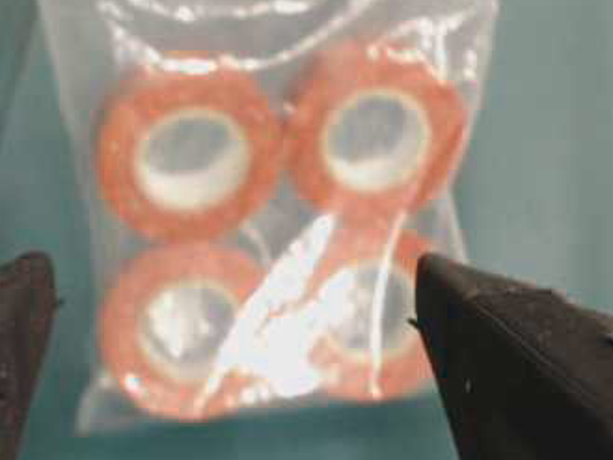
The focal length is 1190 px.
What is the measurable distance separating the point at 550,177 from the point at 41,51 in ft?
0.664

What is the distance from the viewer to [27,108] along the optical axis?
446 mm

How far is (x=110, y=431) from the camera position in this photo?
1.190ft

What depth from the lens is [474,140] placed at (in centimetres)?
44.4

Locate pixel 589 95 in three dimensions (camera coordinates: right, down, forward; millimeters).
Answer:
(110, -52, 462)

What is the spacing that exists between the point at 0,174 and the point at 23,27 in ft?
0.257

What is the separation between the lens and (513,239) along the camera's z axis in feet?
1.366

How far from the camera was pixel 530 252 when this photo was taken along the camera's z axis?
0.413 meters

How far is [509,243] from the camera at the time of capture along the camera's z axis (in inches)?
16.35

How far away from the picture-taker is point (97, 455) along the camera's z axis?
14.11 inches

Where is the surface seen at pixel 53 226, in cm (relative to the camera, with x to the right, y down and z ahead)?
(-8.8, -0.1, 41.1)

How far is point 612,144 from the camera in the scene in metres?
0.447

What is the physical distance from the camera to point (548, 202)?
42.8 centimetres

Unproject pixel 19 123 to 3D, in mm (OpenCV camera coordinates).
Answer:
(-107, -40, 441)
